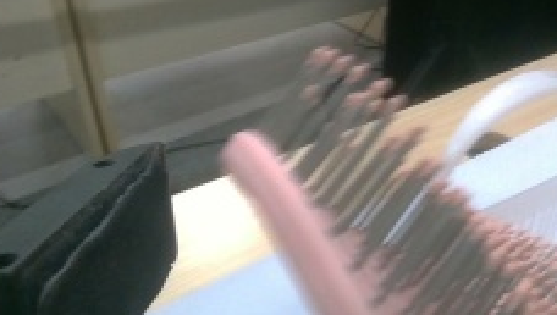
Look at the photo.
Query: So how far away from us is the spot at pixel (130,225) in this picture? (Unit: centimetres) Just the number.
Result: 8.3
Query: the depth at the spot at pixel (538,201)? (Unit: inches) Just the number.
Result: 7.7
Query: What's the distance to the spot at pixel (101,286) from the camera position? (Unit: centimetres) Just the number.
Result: 7.6
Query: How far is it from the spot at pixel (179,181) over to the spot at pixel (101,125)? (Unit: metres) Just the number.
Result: 0.240
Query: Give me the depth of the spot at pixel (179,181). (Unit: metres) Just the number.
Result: 1.439
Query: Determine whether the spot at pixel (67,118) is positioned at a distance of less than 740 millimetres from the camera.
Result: no
